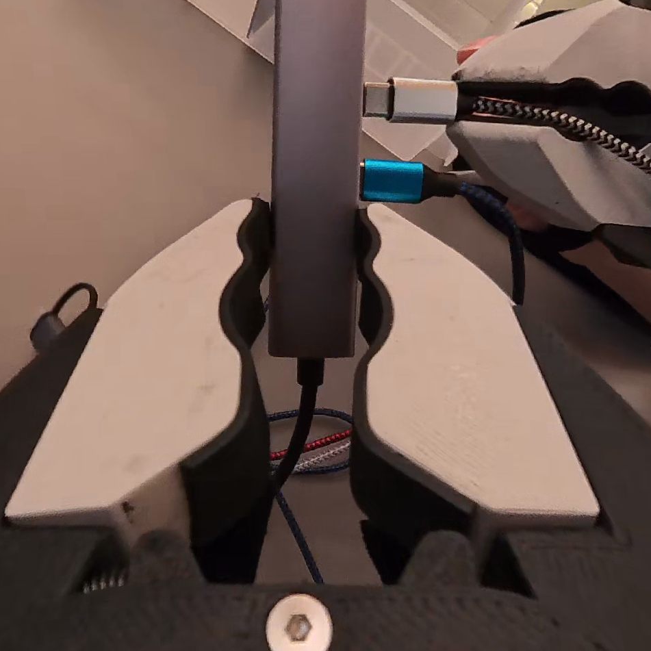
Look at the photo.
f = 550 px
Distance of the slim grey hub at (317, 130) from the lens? 4.9 inches
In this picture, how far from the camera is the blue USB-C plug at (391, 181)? 5.3 inches
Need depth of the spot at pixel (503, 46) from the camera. 5.3 inches
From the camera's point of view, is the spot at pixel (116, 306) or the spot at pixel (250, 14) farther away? the spot at pixel (250, 14)
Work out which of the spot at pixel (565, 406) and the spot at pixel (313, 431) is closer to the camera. the spot at pixel (565, 406)
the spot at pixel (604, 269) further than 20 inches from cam no
